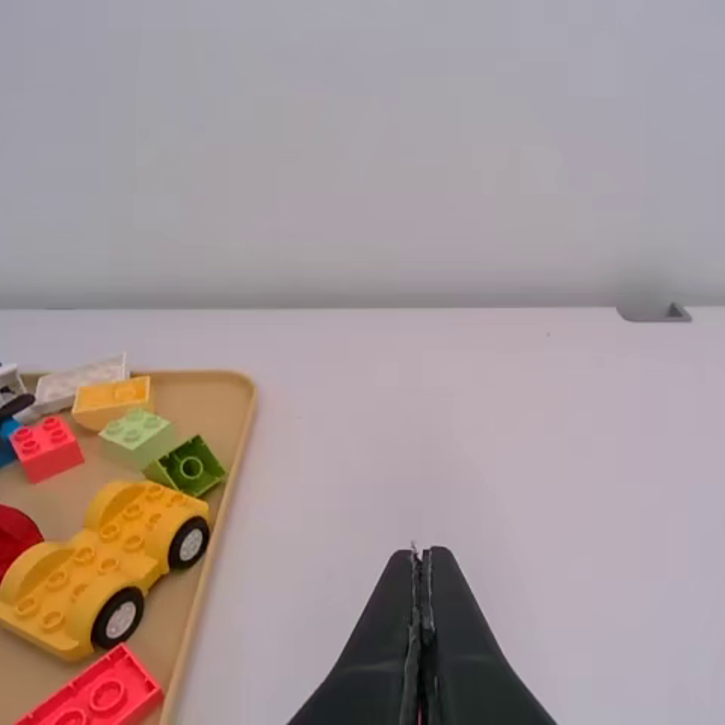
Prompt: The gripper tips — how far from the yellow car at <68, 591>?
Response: Estimated at 25.2 cm.

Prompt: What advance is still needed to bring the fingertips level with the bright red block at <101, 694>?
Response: 9.1 cm forward.

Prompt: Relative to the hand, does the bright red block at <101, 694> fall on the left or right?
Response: Should be left.

